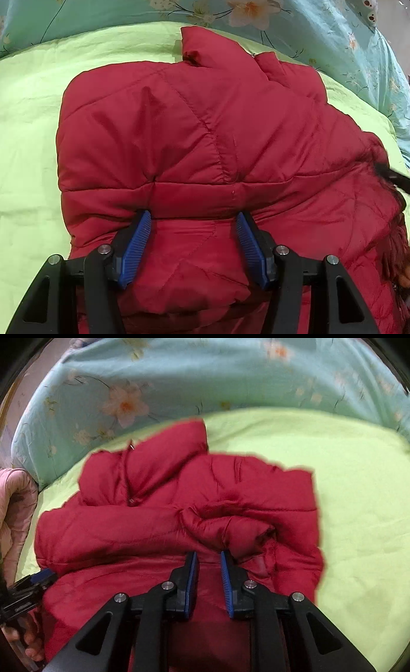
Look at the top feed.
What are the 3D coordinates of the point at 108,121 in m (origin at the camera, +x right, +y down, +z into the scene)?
(-0.055, -0.026, 0.093)

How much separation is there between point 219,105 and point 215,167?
41 mm

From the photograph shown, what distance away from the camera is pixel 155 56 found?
24.7 cm

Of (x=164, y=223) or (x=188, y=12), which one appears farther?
(x=188, y=12)

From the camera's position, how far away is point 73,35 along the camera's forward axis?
212 mm

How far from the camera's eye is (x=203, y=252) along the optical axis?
0.100 m

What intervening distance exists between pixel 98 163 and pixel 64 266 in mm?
60

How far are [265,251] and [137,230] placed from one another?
66mm

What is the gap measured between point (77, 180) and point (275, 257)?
11.3cm

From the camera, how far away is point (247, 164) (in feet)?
0.357

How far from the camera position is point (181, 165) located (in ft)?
0.343

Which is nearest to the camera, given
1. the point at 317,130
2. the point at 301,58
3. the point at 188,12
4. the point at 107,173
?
the point at 107,173

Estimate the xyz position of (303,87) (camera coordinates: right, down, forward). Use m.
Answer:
(0.149, -0.118, 0.227)

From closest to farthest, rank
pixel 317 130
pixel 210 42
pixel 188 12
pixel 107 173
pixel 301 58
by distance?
pixel 107 173 → pixel 317 130 → pixel 210 42 → pixel 188 12 → pixel 301 58

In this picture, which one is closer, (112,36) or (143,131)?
(143,131)

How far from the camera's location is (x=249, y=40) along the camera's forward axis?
299 millimetres

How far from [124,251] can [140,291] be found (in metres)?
0.027

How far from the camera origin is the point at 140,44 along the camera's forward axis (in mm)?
242

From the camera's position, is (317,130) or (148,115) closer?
(148,115)

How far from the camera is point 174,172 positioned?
105mm

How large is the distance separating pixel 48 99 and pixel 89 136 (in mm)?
169

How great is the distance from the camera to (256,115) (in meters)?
0.119

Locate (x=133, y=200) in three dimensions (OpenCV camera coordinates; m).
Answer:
(-0.042, 0.020, 0.100)
